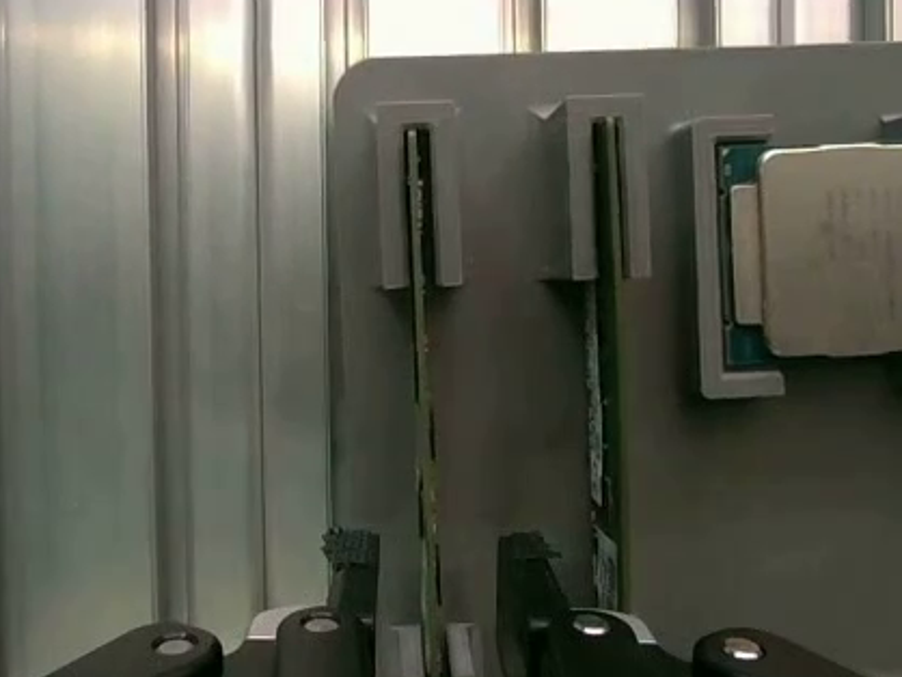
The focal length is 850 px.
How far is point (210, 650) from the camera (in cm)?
9.7
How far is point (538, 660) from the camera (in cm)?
10.9
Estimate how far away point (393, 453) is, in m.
0.19
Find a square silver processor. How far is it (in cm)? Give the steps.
Location: (853, 266)
Edges: (849, 145), (856, 354)
Size in the image = √((856 − 849)² + (354 − 145)²) = 209 px
Actual size ≈ 4.3 cm
Distance = focal length × actual size ÷ size in the image = 850 × 4.3 ÷ 209 = 17.5 cm
